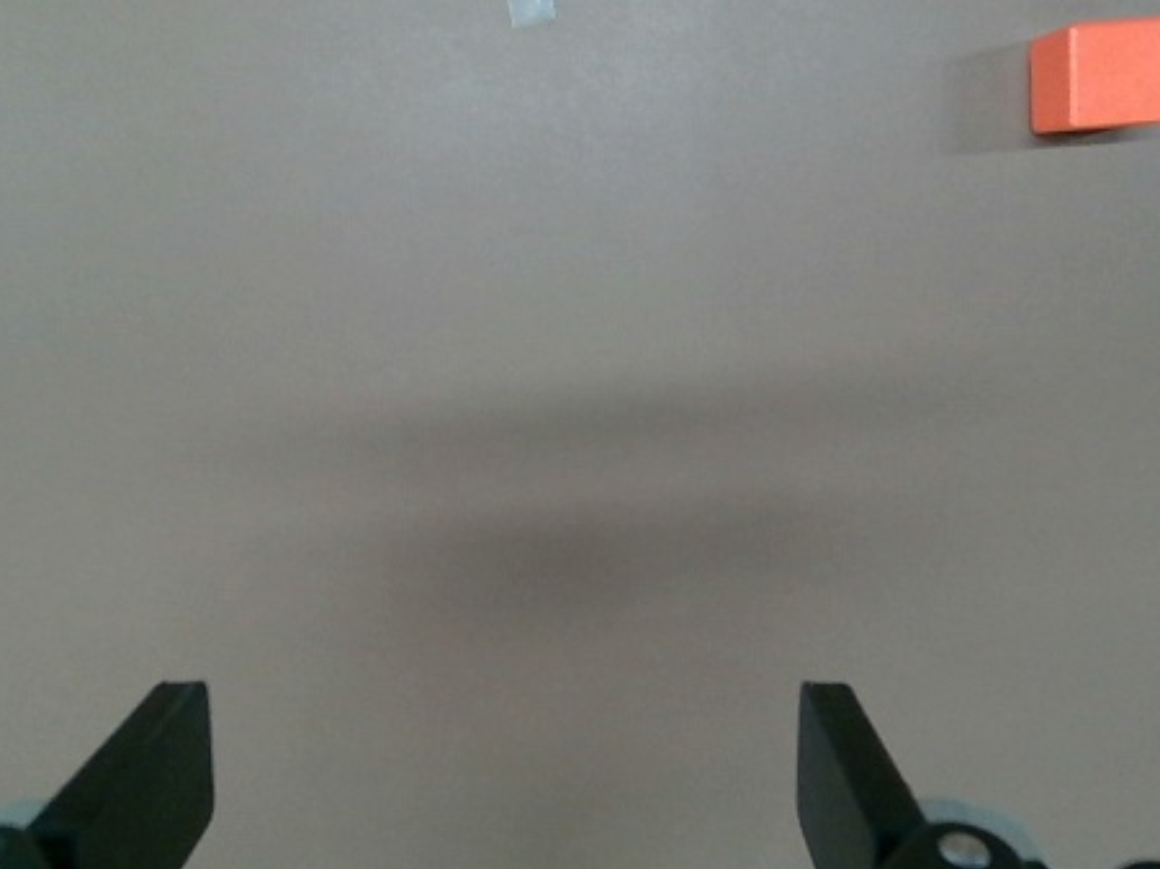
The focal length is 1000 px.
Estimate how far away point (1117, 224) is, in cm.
52.3
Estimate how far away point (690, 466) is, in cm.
54.9
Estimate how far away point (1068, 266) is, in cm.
52.6
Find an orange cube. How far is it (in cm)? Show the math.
Position in the image: (1104, 73)
Endpoints: (1099, 21), (1105, 126)
Size in the image = √((1105 − 1099)² + (126 − 21)²) = 105 px
Physical size ≈ 5.0 cm
Depth = focal length × physical size ÷ size in the image = 1000 × 5.0 ÷ 105 = 47.6 cm
